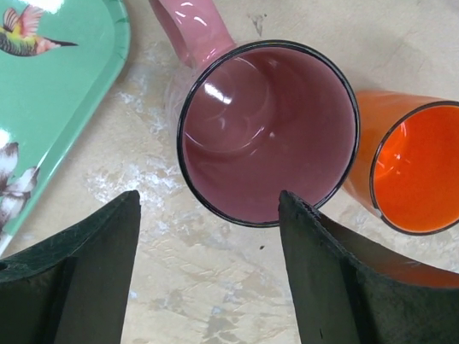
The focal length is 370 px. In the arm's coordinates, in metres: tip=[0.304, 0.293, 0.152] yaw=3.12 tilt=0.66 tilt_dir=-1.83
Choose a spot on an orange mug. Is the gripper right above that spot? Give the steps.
Orange mug: at (432, 165)
Going straight down, the gripper lands at: (176, 158)
Gap right in the picture ≈ 0.184 m
Gap up in the picture ≈ -0.004 m
Picture right, in the arm's axes = (cos(yaw), sin(yaw)) = (cos(3.12), sin(3.12)) = (-1.000, 0.022)
Picture up, in the arm's axes = (-sin(yaw), cos(yaw)) = (-0.022, -1.000)
Move = gap right × picture right + gap up × picture up = 0.184 × (-1.000, 0.022) + (-0.004) × (-0.022, -1.000) = (-0.184, 0.008) m
New position = tip + move = (0.304, 0.293) + (-0.184, 0.008) = (0.120, 0.301) m
Distance to move = √((-0.184)² + 0.008²) = 0.184 m
Lined up (within 0.02 m)? 0.184 ≥ 0.02, so no
